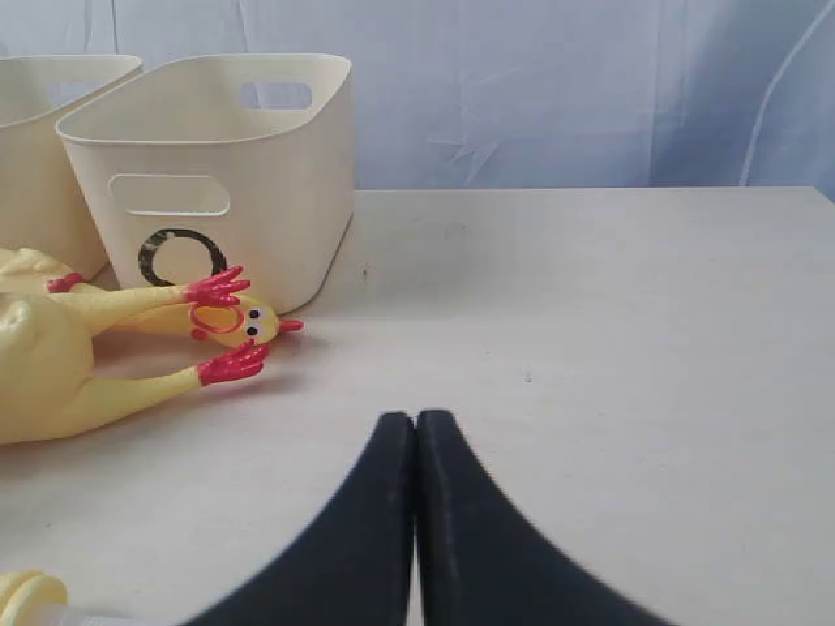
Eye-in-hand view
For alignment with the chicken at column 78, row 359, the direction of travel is left.
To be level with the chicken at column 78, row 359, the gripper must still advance 9.3 in.
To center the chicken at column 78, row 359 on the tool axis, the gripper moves 7.5 in left and 3.9 in down.
